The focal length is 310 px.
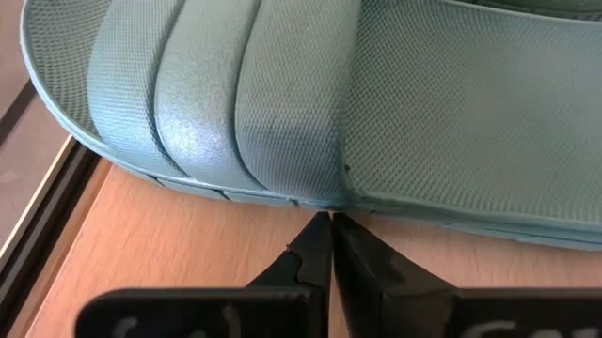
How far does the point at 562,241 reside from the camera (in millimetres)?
106

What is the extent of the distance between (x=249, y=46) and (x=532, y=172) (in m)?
0.109

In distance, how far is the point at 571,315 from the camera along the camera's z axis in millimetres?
35

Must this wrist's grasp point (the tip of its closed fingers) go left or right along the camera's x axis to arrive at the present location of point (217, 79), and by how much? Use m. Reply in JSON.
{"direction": "left", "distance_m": 0.036}

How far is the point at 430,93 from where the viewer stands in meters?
0.120

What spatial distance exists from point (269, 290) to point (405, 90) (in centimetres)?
10.5

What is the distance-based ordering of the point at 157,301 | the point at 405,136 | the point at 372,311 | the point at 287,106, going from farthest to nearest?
1. the point at 405,136
2. the point at 287,106
3. the point at 372,311
4. the point at 157,301

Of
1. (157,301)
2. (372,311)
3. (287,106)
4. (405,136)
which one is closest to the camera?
(157,301)

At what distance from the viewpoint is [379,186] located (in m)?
0.102

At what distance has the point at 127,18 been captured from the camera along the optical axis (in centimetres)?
10.5

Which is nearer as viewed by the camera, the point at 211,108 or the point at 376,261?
the point at 376,261

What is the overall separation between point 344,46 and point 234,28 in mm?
36

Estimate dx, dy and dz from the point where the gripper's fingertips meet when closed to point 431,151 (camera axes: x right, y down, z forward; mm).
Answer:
(36, -26, 0)

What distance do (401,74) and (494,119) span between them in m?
0.041

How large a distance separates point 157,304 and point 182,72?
79 mm

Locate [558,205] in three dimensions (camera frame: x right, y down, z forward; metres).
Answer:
(0.088, 0.012, 0.104)

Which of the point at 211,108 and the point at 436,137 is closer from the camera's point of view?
the point at 211,108

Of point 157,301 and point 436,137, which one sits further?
point 436,137

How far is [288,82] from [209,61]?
1.06 inches

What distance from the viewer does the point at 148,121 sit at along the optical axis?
0.309ft

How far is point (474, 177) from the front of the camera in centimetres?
10.7

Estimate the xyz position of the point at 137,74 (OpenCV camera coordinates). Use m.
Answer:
(-0.053, -0.031, 0.097)

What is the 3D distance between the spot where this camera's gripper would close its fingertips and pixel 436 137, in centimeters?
5.1

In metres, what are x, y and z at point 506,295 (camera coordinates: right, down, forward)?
(0.023, 0.014, 0.034)

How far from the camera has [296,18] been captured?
0.096 metres

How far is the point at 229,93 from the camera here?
0.089 metres
